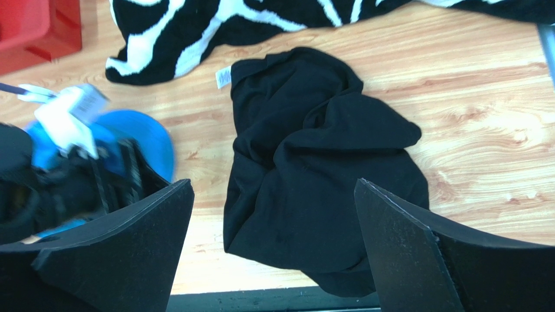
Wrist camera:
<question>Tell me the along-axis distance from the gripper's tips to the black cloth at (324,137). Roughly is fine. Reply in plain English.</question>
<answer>The axial distance from the jaws to the black cloth at (324,137) is 12 cm.</answer>
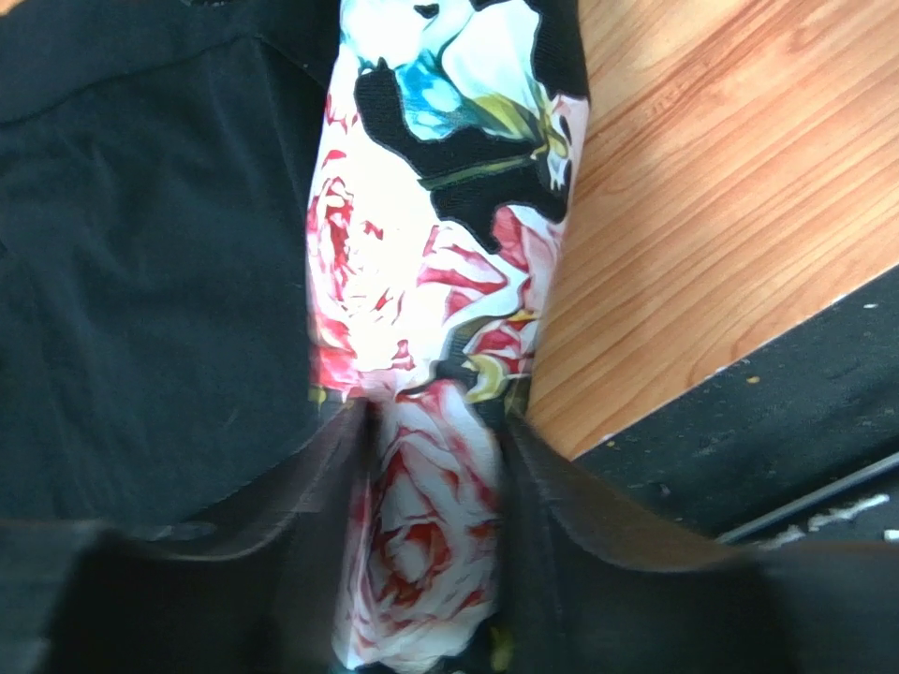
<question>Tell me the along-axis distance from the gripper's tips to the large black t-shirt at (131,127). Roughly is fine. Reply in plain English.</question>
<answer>The axial distance from the jaws to the large black t-shirt at (131,127) is 13 cm.</answer>
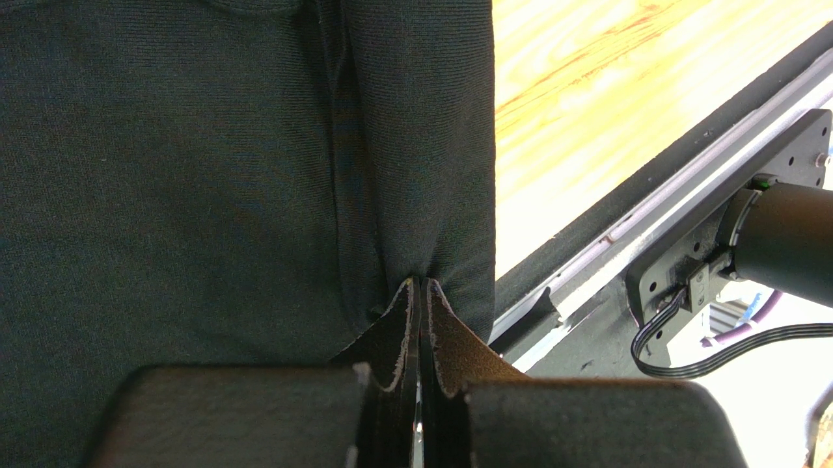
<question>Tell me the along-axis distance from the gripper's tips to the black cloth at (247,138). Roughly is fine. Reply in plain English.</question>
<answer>The axial distance from the jaws to the black cloth at (247,138) is 2 cm.</answer>
